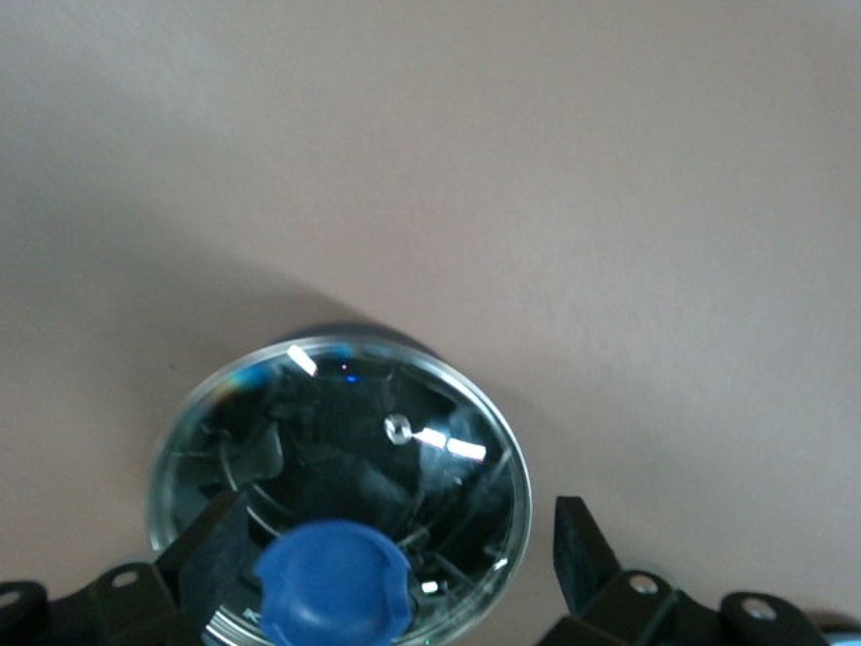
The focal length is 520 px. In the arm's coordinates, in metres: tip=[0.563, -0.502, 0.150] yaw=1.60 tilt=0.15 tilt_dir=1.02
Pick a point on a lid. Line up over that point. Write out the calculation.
Lid: at (351, 427)
Going straight down, the gripper lands at: (390, 428)
Error right in the picture ≈ -0.019 m
Error up in the picture ≈ 0.001 m
Picture right, in the arm's axes = (cos(yaw), sin(yaw)) = (cos(1.60), sin(1.60)) = (-0.029, 1.000)
Picture up, in the arm's axes = (-sin(yaw), cos(yaw)) = (-1.000, -0.029)
Move = error right × picture right + error up × picture up = -0.019 × (-0.029, 1.000) + 0.001 × (-1.000, -0.029) = (0.000, -0.019) m
Target = tip + move = (0.563, -0.502) + (0.000, -0.019) = (0.563, -0.521) m
Length of the move = √(0.000² + (-0.019)²) = 0.019 m
Lined up before the move (within 0.02 m)? 0.019 < 0.02, so yes
